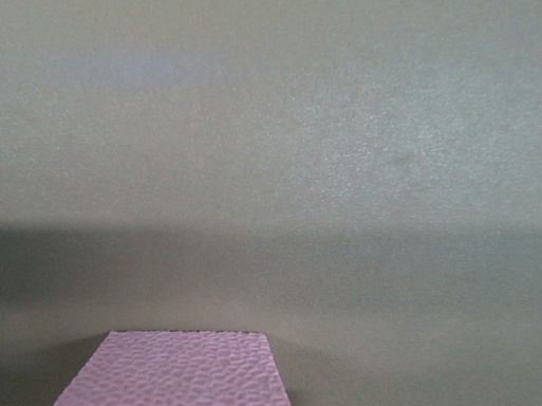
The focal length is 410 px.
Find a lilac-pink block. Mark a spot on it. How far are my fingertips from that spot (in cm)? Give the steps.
Where the fingertips would meet: at (186, 404), depth ≈ 16.4 cm
Lilac-pink block: at (176, 401), depth ≈ 10.0 cm
Forward = object depth − fingertip depth = 10.0 − 16.4 = -6.4 cm
Right of the fingertips ≈ 0.2 cm
Down from the fingertips ≈ -2.4 cm
Total distance = √(forward² + right² + down²) = √((-6.4)² + 0.2² + (-2.4)²) = 6.8 cm
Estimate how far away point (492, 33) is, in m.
0.146
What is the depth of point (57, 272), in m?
0.155
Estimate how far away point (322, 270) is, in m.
0.156
